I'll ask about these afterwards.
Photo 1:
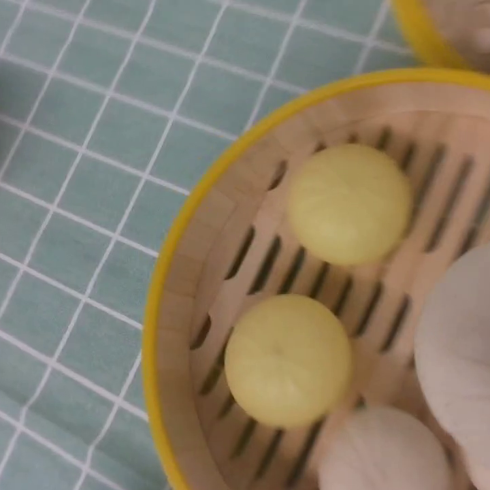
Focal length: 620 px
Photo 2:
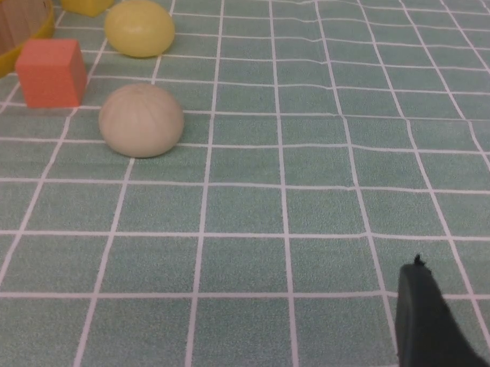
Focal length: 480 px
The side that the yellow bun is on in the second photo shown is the left.
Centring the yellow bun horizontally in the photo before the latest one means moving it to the left.
